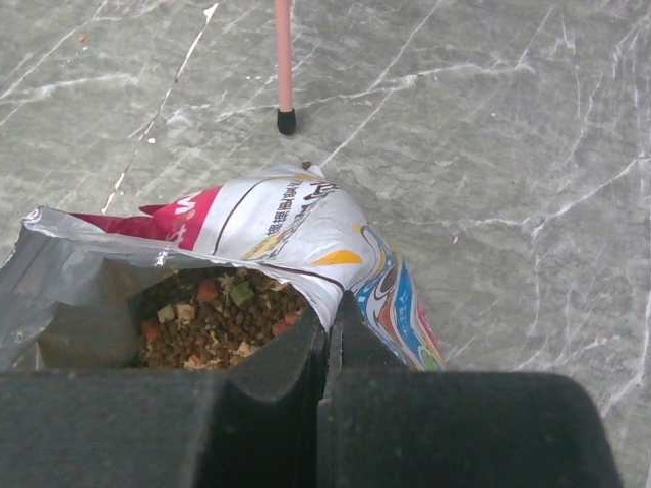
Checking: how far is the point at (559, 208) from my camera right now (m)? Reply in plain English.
The depth of the point at (559, 208) is 0.465 metres.
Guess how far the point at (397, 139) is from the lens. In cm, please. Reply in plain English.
The point at (397, 139) sits 47.2 centimetres from the camera.
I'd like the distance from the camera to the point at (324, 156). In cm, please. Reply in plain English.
In this image, the depth of the point at (324, 156) is roughly 46.6 centimetres.
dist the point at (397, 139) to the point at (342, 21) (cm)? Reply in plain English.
The distance from the point at (397, 139) to the point at (342, 21) is 15.3 centimetres.
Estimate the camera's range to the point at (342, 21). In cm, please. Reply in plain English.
In this image, the depth of the point at (342, 21) is roughly 49.7 centimetres.
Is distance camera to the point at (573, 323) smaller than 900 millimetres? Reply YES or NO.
YES
